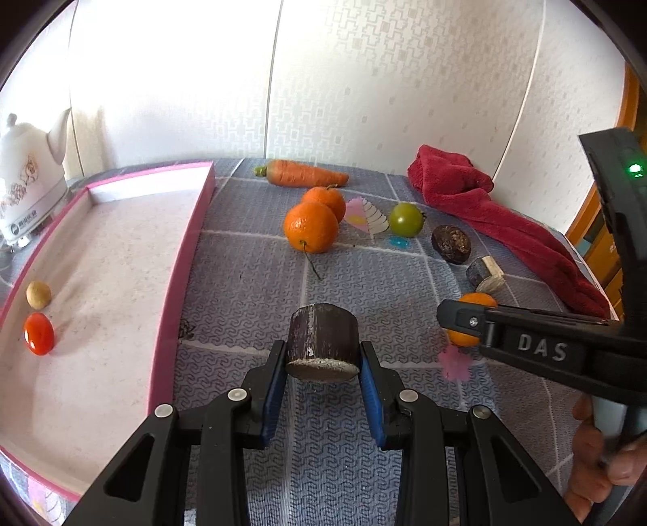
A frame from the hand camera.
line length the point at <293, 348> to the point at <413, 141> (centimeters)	35.0
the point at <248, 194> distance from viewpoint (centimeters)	24.6
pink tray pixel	<178, 278>
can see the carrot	yes
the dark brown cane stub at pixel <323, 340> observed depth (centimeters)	10.2
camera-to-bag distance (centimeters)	bag not found
